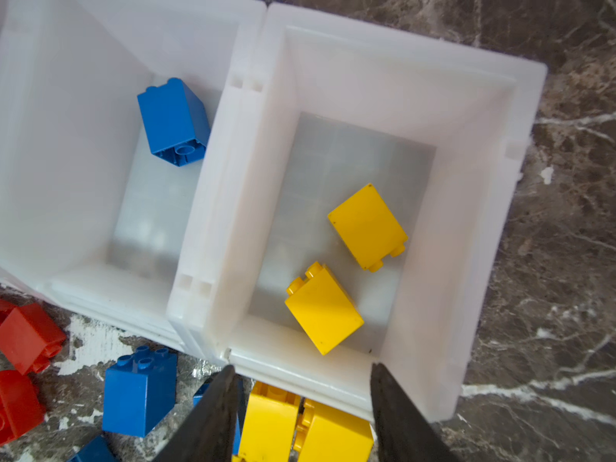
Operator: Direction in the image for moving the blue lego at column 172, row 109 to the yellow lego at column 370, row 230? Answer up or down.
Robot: Down.
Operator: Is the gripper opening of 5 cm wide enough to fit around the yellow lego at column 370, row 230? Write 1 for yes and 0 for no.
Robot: 1
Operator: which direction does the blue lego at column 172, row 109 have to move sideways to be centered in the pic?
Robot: Right.
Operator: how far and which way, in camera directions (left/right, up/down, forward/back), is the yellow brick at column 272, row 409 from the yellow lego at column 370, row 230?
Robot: Left 5.9 cm, down 10.4 cm, forward 0.8 cm.
